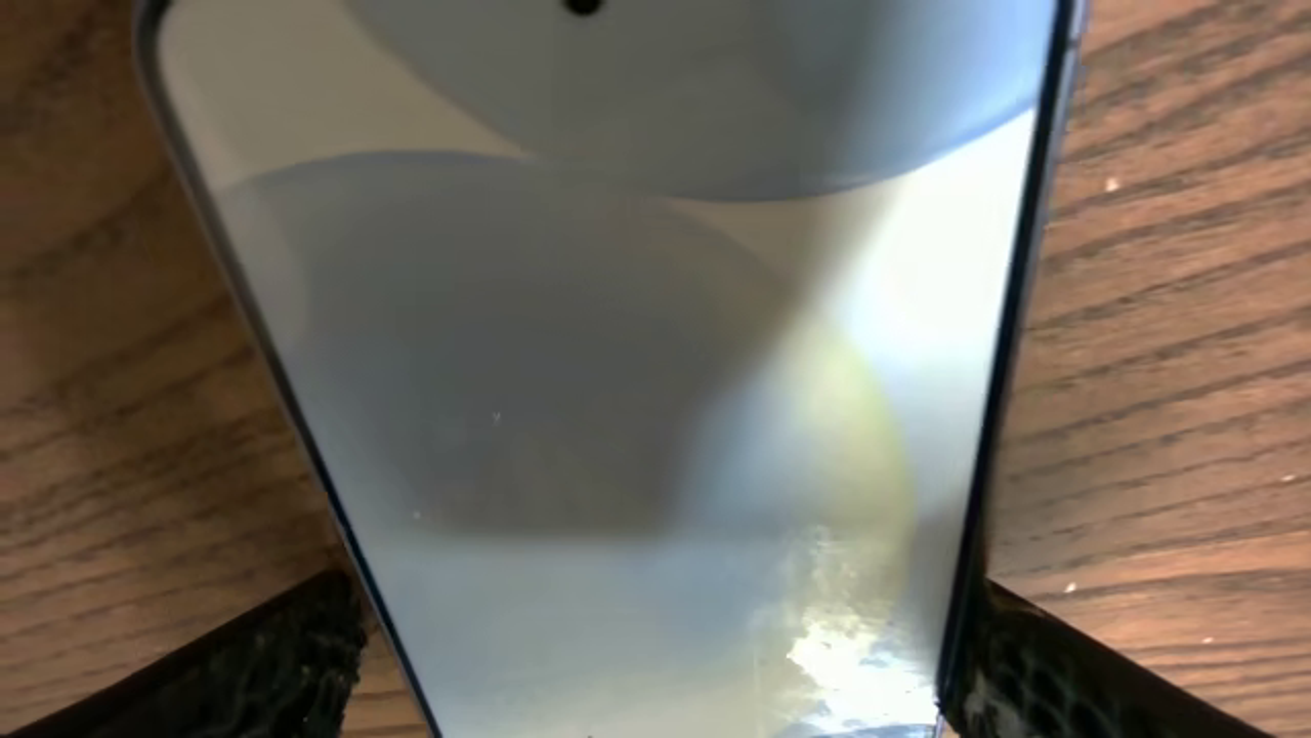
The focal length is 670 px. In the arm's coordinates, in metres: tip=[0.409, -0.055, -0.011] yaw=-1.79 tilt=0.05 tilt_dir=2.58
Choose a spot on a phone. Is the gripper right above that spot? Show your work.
Phone: pixel (625, 234)
Going straight down, the gripper lands at: (650, 605)
Gap right in the image ≈ -0.003 m
Gap up in the image ≈ 0.055 m
Image right, in the arm's axes = (cos(yaw), sin(yaw)) = (cos(-1.79), sin(-1.79)) = (-0.217, -0.976)
Image up, in the arm's axes = (-sin(yaw), cos(yaw)) = (0.976, -0.217)
Move = gap right · image right + gap up · image up = -0.003 · (-0.217, -0.976) + 0.055 · (0.976, -0.217) = (0.054, -0.009) m
Target = tip + move = (0.409, -0.055) + (0.054, -0.009) = (0.463, -0.064) m
Length of the move = √(0.054² + (-0.009)²) = 0.055 m
Lined up (within 0.02 m)? 0.055 ≥ 0.02, so no
